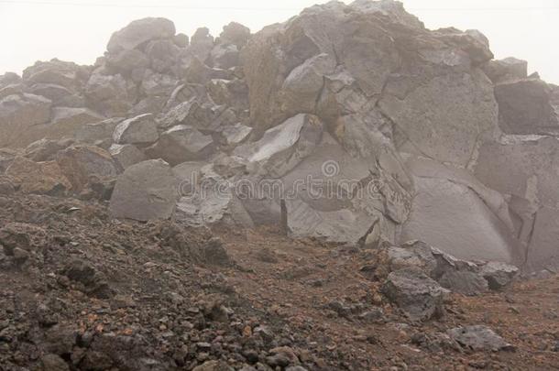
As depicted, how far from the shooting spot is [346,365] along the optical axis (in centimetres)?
674

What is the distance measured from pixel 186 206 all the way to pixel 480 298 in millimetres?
8823

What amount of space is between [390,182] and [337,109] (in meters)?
3.41

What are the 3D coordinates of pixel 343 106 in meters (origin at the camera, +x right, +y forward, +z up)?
(2.43, 17.94, 3.01)

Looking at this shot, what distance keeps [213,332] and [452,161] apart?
46.3ft

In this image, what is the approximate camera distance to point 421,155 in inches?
717

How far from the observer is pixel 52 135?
19969 millimetres

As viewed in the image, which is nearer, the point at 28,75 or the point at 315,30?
the point at 315,30

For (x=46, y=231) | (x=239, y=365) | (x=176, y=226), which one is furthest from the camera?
(x=176, y=226)

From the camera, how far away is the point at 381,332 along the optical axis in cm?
850

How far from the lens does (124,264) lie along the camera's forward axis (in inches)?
342

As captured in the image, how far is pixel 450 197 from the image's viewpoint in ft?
55.4

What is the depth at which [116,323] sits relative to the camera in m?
6.32

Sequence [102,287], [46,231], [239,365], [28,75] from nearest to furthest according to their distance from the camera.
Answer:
[239,365] → [102,287] → [46,231] → [28,75]

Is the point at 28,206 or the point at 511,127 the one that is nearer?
the point at 28,206

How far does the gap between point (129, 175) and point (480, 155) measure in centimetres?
1316

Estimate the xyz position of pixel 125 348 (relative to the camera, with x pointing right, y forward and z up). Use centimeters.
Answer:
(-192, 584, -203)

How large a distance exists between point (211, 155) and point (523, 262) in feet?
39.5

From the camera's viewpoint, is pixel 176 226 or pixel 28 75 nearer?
pixel 176 226

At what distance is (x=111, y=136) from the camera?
1869 centimetres

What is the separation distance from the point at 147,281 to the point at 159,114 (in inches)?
510

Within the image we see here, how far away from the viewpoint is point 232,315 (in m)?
7.45

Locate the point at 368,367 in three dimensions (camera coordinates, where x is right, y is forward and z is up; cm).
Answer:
(131, 686, -266)
